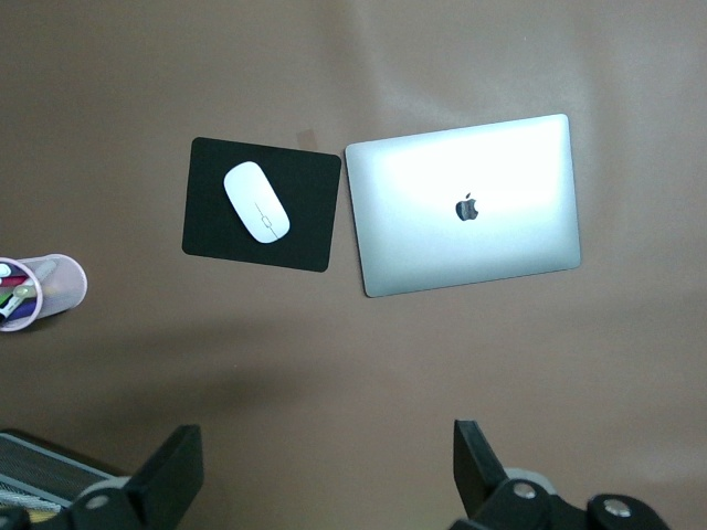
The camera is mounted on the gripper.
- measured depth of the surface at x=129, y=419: 626 millimeters
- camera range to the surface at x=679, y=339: 607 millimeters
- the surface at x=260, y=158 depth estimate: 583 millimeters
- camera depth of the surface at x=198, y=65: 571 millimeters
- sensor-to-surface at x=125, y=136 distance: 582 millimeters
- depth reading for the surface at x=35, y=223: 596 millimeters
